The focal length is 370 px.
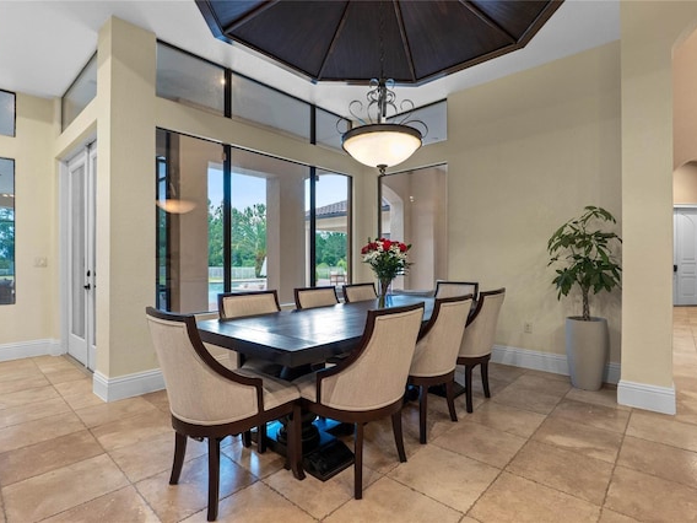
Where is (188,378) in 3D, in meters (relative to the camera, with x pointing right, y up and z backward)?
(-0.75, -0.55, -1.78)

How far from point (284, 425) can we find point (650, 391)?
9.59 ft

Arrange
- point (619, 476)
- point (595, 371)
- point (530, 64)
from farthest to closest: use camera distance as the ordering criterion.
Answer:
point (530, 64), point (595, 371), point (619, 476)

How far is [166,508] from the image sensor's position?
187 cm

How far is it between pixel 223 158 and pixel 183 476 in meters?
3.26

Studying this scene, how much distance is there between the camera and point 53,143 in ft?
15.9

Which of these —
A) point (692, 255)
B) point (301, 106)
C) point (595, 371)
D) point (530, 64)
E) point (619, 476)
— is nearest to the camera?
point (619, 476)

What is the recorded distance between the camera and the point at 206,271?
13.7 ft

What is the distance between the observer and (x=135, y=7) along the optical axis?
3.18 m

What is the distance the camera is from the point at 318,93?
490 centimetres

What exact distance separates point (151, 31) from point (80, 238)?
2.53 m

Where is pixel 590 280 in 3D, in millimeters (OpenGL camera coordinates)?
(2282, -178, -3419)

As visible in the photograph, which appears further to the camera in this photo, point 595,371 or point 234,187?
point 234,187

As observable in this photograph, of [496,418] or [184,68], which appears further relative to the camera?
[184,68]

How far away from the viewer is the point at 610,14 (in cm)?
321

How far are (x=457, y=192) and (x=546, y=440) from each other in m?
3.12

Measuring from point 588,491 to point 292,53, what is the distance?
318 centimetres

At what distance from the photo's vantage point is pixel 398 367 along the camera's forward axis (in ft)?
6.71

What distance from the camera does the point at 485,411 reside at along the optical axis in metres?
2.99

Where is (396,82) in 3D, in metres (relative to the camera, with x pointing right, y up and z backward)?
(0.40, 1.45, -3.00)

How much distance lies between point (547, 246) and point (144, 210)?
4.13 meters

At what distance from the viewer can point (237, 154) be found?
14.6 feet

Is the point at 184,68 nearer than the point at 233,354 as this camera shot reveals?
No
